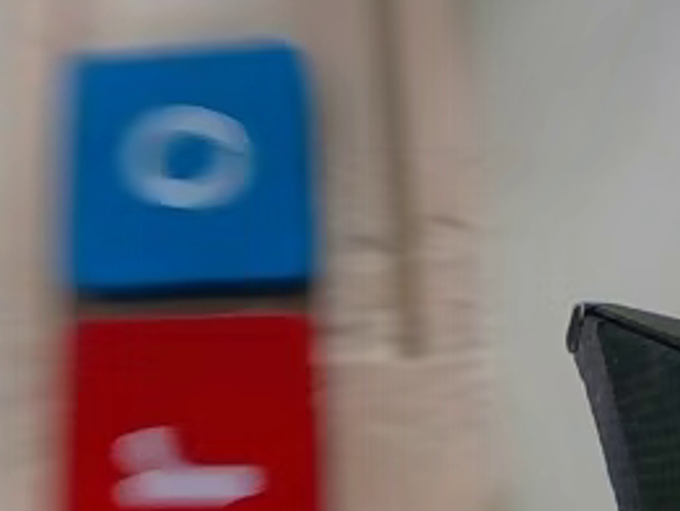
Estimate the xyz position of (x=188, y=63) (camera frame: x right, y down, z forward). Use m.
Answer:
(-0.022, -0.028, 0.147)

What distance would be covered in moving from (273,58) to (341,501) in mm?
63

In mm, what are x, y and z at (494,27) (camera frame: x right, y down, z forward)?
(21, -32, 150)

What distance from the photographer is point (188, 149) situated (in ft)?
0.466

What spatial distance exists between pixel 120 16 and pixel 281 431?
7.0cm

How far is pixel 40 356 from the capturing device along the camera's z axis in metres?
0.138

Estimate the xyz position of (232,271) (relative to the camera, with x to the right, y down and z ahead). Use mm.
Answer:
(-15, 2, 135)

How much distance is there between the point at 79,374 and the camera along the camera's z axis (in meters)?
0.133

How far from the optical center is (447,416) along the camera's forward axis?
0.431ft

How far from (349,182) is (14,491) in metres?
0.062

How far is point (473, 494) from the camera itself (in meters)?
0.128

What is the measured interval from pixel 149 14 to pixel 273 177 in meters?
0.036

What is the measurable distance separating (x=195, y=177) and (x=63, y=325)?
0.090ft

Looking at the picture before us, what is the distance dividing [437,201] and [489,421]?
0.030m

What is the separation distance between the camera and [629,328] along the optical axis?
9.9 cm

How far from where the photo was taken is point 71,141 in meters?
0.144

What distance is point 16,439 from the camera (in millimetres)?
134

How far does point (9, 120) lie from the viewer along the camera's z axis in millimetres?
151
